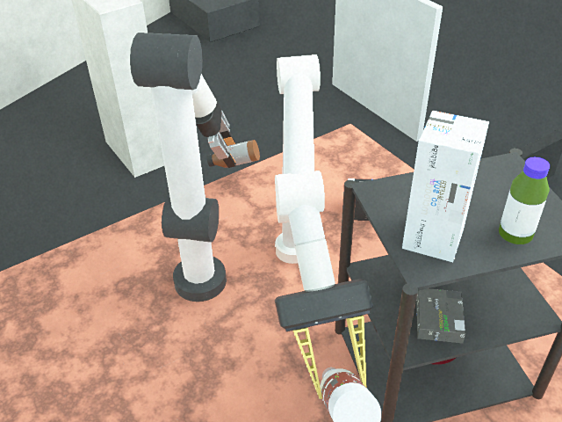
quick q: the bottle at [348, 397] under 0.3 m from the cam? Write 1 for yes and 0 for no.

0

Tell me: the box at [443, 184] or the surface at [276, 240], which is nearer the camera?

The box at [443, 184].

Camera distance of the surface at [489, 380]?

1.175 m.

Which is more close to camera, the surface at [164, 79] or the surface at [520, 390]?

The surface at [164, 79].

